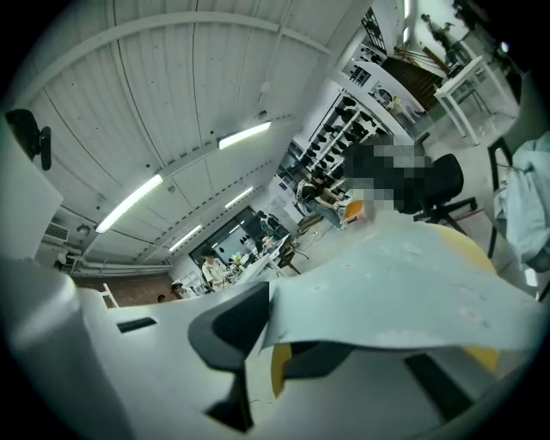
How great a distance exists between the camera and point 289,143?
4.481 metres

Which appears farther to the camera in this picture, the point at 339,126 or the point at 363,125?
the point at 339,126

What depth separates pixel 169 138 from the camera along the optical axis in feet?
4.517

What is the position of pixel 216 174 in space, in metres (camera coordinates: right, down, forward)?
(-1.467, -1.082, 3.035)

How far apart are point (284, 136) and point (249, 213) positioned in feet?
9.902

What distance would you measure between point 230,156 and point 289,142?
2619 millimetres

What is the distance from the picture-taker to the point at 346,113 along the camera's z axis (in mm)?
1921

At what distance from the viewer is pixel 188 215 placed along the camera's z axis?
3.383 m

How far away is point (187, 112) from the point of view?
1.266 metres

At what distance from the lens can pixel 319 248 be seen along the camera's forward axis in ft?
8.609

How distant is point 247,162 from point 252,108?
5.727 ft

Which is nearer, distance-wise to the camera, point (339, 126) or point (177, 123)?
point (177, 123)

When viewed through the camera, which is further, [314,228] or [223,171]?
[314,228]

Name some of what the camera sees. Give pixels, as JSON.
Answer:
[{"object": "tablecloth", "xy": [404, 293]}]

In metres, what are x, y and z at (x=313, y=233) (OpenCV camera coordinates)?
(1.174, 0.485, 3.853)

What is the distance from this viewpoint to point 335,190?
3245mm

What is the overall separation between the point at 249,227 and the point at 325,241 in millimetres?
2834

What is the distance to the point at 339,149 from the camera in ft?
8.132
